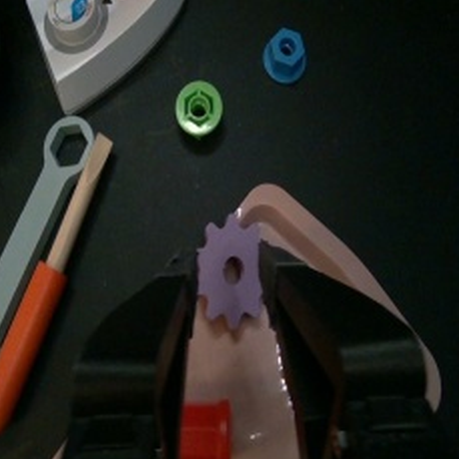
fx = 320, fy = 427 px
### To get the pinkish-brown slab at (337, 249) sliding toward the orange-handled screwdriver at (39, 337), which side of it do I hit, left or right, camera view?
right

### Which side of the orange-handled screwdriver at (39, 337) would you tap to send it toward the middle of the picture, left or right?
left

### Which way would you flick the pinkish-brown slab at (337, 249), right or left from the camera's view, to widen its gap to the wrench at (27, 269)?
right

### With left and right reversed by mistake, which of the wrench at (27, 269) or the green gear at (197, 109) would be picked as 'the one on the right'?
the wrench

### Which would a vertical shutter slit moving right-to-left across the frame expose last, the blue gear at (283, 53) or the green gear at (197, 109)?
the green gear

